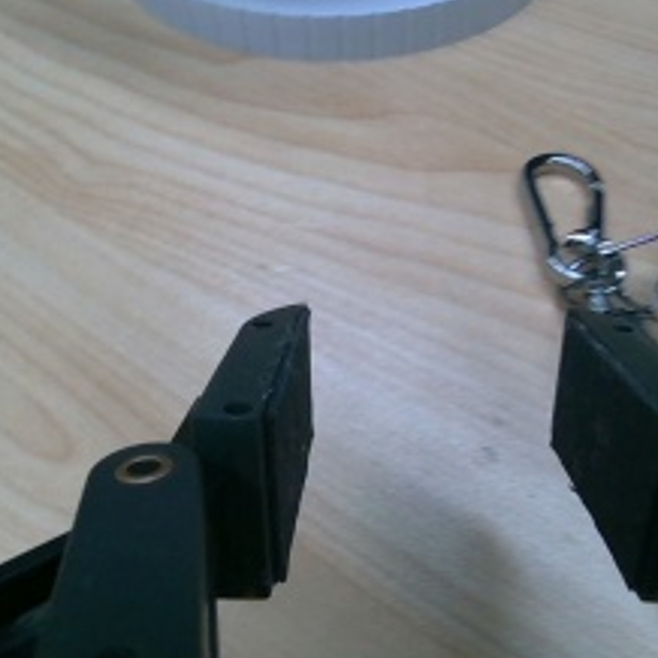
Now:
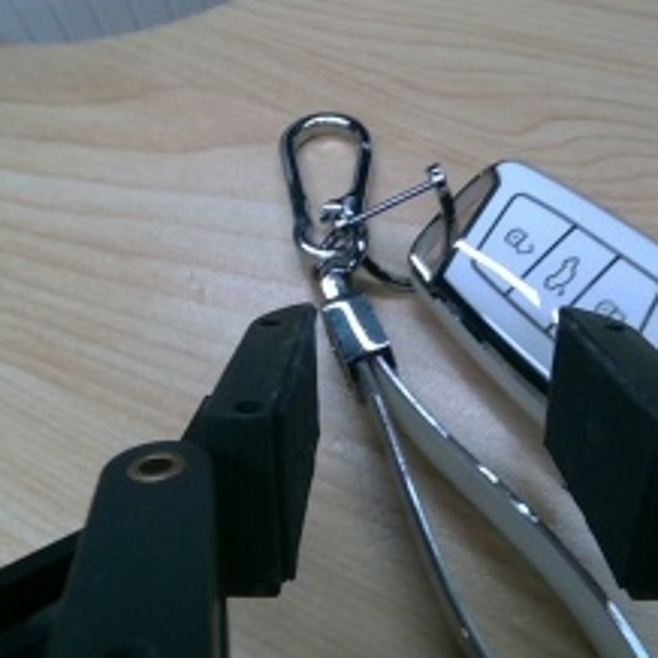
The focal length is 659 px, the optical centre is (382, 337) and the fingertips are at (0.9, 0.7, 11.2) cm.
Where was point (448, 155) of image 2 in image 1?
out of view
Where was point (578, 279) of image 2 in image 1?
out of view
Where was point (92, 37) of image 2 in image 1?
[330, 60]
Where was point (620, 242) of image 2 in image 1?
out of view
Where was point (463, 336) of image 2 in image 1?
out of view
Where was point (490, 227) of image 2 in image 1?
out of view
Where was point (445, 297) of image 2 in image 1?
out of view
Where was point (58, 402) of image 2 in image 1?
[336, 376]
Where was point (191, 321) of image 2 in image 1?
[447, 319]
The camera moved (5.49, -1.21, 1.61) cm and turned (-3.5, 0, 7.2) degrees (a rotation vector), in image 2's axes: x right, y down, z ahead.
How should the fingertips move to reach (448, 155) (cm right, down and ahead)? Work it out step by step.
In image 1: out of view, so can't triangulate
Depth ≈ 15.7 cm
Right of the camera = (x − centre x) × depth ÷ focal length = (448 − 382) × 15.7 ÷ 659 = 1.6 cm
Down from the camera = (y − centre y) × depth ÷ focal length = (155 − 337) × 15.7 ÷ 659 = -4.3 cm
From the fingertips = (right, down, depth) − fingertips = (1.6, -4.3, 15.7) − (0.9, 0.7, 11.2) = (0.7, -5.0, 4.5) cm
Between the fingers? no
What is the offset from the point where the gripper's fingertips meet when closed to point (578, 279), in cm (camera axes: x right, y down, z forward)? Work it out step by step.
In image 1: out of view, so can't triangulate
Depth ≈ 12.0 cm
Right of the camera = (x − centre x) × depth ÷ focal length = (578 − 382) × 12.0 ÷ 659 = 3.6 cm
Down from the camera = (y − centre y) × depth ÷ focal length = (279 − 337) × 12.0 ÷ 659 = -1.1 cm
From the fingertips = (right, down, depth) − fingertips = (3.6, -1.1, 12.0) − (0.9, 0.7, 11.2) = (2.7, -1.8, 0.8) cm
Between the fingers? maybe
